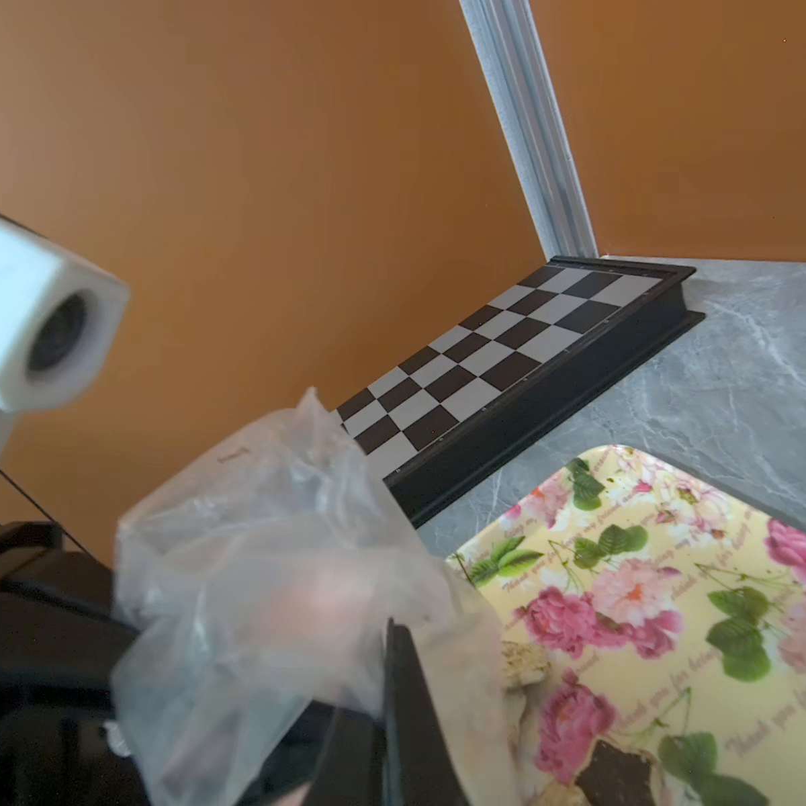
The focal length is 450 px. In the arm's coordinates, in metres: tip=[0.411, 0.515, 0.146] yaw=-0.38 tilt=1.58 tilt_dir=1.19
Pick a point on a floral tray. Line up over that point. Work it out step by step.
Floral tray: pixel (746, 659)
Where the gripper would land: (388, 650)
Gap right in the image ~ 0.086 m
Gap up in the image ~ 0.046 m
Image right, in the arm's axes = (cos(yaw), sin(yaw)) = (cos(-0.38), sin(-0.38)) = (0.929, -0.371)
Image up, in the arm's axes = (-sin(yaw), cos(yaw)) = (0.371, 0.929)
Move = gap right * image right + gap up * image up = 0.086 * (0.929, -0.371) + 0.046 * (0.371, 0.929) = (0.097, 0.011) m
Goal = tip + move = (0.411, 0.515) + (0.097, 0.011) = (0.508, 0.526) m
Length of the move = sqrt(0.097**2 + 0.011**2) = 0.098 m
Lined up already (within 0.02 m)? 0.098 >= 0.02, so no
